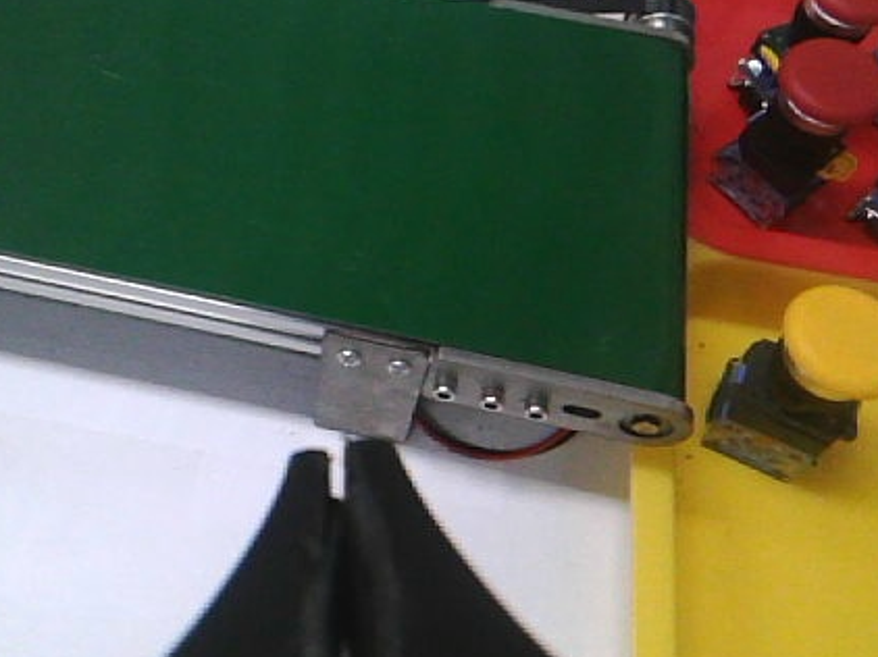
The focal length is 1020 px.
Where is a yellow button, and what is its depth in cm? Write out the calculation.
Location: (845, 342)
Opposite edges: (845, 287), (845, 400)
Size in the image = 400 − 287 = 113 px
Physical size ≈ 3.6 cm
Distance from the camera = focal length × physical size ÷ size in the image = 1020 × 3.6 ÷ 113 = 32.5 cm
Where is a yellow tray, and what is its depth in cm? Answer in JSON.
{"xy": [822, 612], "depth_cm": 34.2}
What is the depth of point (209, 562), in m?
0.34
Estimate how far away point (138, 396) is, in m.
0.37
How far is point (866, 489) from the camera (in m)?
0.37
